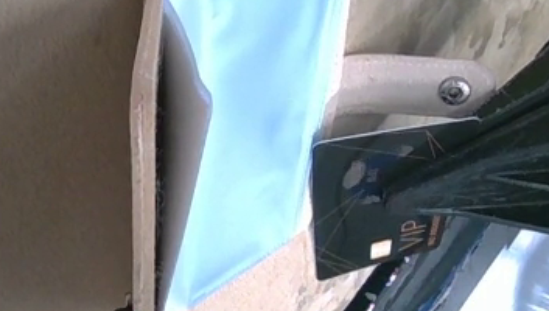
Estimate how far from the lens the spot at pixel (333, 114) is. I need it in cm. Somewhere near 22 centimetres.
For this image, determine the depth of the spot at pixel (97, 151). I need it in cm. I'd estimate 16 centimetres.
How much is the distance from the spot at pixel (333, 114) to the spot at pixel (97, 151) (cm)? 9 centimetres
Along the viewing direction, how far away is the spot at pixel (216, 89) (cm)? Looks like 17 centimetres.
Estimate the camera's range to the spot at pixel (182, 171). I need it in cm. 17 centimetres or so.
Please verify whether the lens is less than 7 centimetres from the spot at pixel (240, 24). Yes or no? no
